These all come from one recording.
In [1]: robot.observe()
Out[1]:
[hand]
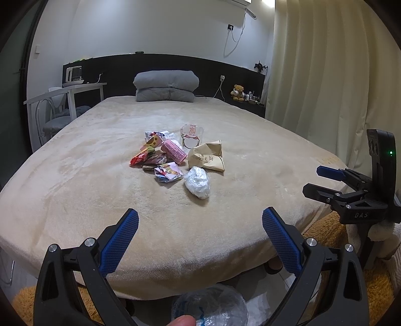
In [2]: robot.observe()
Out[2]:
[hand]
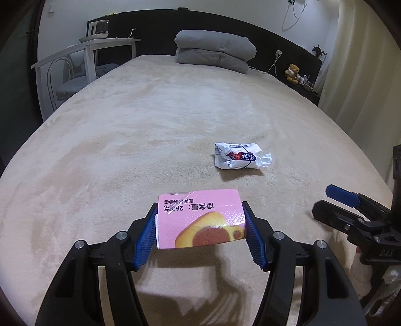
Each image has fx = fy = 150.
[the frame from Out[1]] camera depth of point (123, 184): 27.3 centimeters.
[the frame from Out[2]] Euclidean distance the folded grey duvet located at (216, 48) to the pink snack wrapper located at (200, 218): 131.3 centimeters.
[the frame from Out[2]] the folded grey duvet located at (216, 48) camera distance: 96.2 centimeters.
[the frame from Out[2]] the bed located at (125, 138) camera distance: 24.1 centimeters.
